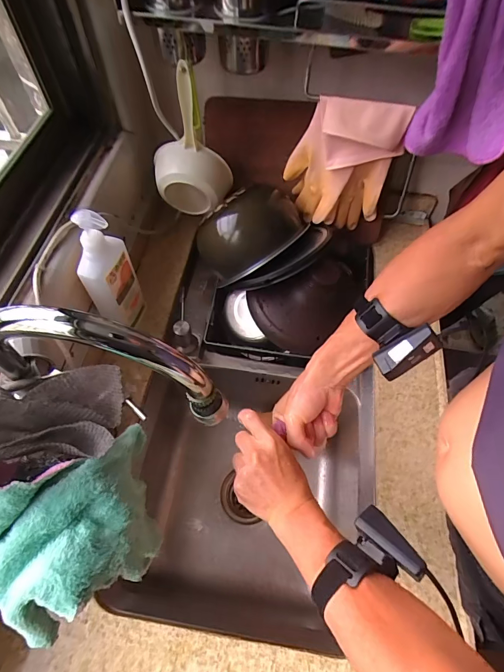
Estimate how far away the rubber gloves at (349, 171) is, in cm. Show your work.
Opposite edges: (369, 100), (317, 223)
True size ≈ 22.0 cm
Size in the image = √((369 − 317)² + (223 − 100)²) = 134 px
Focal length ≈ 370 px
Distance = focal length × true size / size in the image = 370 × 22.0 / 134 = 60.7 cm
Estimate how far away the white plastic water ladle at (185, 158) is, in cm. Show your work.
Opposite edges: (177, 66), (228, 193)
True size ≈ 23.0 cm
Size in the image = √((228 − 177)² + (193 − 66)²) = 137 px
Distance = focal length × true size / size in the image = 370 × 23.0 / 137 = 62.1 cm
